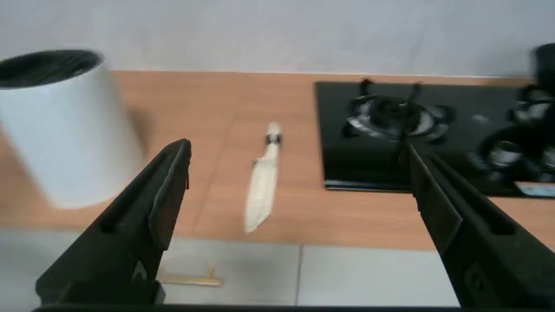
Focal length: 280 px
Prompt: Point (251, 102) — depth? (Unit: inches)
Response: 27.3 inches

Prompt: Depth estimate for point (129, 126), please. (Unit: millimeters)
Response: 461 millimeters

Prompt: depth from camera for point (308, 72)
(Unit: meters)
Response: 0.857 meters

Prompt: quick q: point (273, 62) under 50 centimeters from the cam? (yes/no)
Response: No

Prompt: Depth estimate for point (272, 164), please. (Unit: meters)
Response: 0.492 meters

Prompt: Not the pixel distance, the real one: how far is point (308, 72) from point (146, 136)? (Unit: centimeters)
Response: 50.3 centimeters

